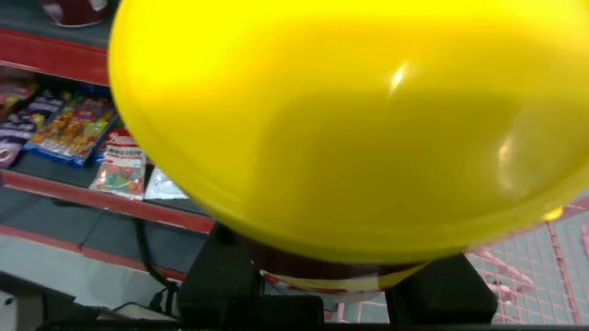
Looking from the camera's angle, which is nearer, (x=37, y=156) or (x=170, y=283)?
(x=37, y=156)

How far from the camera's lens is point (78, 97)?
2.623 feet

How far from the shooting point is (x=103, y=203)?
71.0cm

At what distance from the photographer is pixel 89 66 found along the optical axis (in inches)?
13.36

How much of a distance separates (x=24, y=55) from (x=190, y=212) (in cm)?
41.1

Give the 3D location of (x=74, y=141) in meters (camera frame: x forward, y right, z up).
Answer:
(0.728, -0.523, 0.055)

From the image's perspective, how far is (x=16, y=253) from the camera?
42.59 inches

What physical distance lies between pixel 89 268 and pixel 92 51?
1.003 m

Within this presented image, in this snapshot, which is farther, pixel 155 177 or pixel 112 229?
pixel 112 229

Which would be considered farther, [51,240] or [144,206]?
[51,240]

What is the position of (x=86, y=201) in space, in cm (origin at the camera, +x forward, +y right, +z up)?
(71.7, -48.4, -8.8)

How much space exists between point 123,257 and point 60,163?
0.423m

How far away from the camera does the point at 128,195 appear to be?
0.685 m

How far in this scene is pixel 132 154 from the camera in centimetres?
70.7

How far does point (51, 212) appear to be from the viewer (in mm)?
1072

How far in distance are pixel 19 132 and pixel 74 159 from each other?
18.7 cm

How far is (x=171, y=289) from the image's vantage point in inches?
39.45

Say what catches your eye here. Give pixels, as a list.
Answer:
- yellow lid (350, 119)
- pink cart (560, 268)
